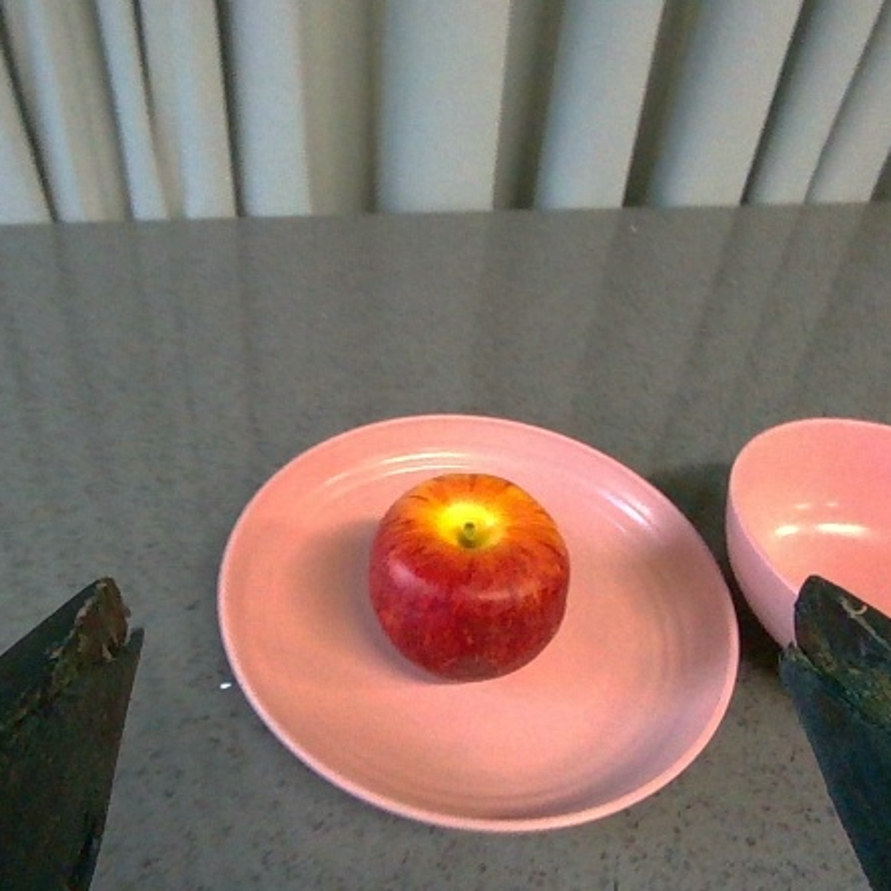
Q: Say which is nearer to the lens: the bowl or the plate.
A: plate
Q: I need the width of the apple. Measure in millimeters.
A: 67
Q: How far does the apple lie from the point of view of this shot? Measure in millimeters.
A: 258
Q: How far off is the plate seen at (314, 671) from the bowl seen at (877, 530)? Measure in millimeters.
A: 259
